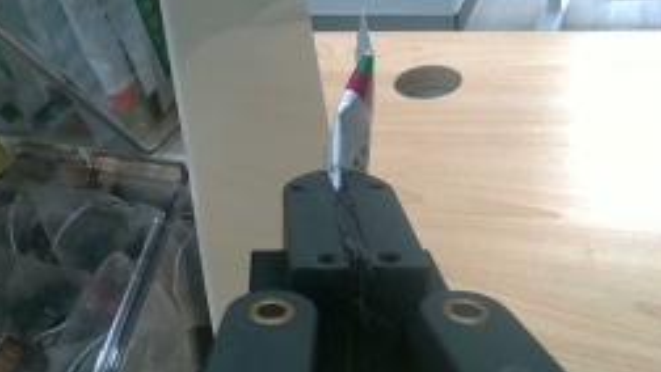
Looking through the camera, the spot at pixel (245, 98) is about 7 in away.
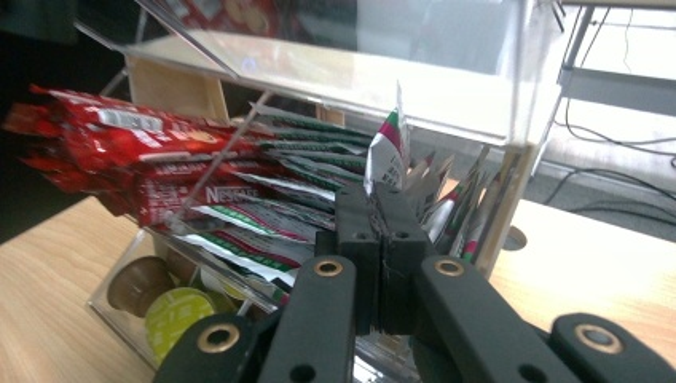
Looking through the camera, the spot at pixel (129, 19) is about 10 in away.
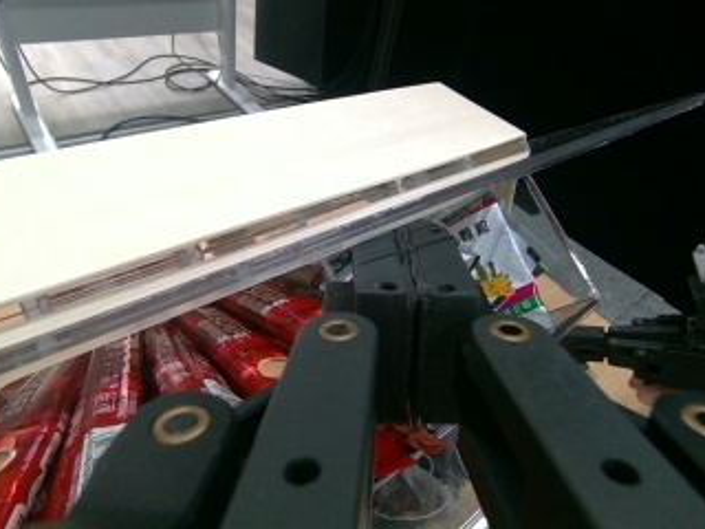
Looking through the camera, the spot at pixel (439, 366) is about 3 in away.
